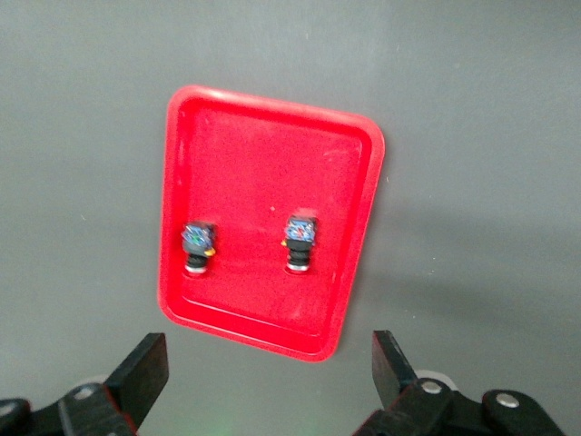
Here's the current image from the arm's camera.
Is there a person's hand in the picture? No, there is no hand in view.
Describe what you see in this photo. A shallow red tray with rounded corners sits on a plain grey surface, holding two small objects with blue, black and silver parts. Black gripper parts with metal screws reach in from the bottom left and bottom right.
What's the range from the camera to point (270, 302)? It's roughly 509 millimetres from the lens.
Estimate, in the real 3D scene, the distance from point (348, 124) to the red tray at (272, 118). Straight line: 94 millimetres.
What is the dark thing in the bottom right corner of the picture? It is part of the robot's black gripper.
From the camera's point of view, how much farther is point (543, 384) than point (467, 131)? That's about 65 millimetres.
